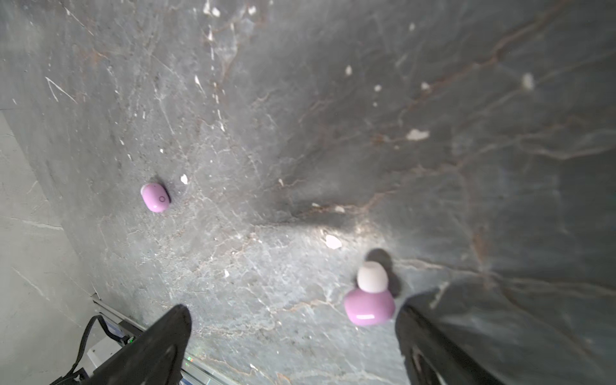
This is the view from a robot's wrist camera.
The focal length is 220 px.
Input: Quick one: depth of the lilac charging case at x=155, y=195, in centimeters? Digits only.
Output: 16.3
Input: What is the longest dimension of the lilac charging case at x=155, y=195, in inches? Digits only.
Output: 0.9
